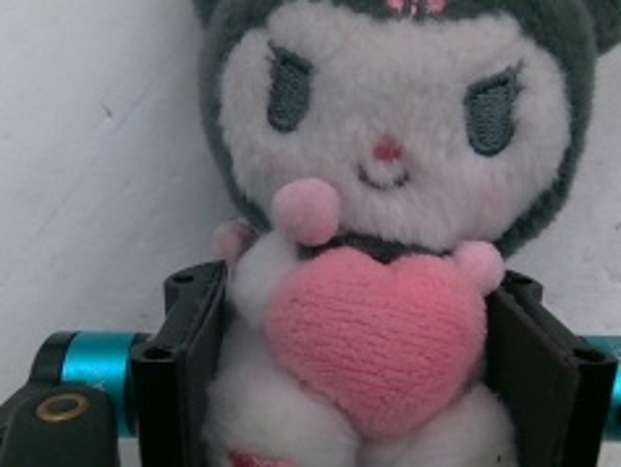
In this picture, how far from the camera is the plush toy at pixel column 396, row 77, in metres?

0.079

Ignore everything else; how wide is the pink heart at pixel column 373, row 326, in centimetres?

2.6

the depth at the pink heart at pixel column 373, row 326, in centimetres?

6.9

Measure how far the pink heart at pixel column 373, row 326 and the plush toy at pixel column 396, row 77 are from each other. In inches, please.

1.4

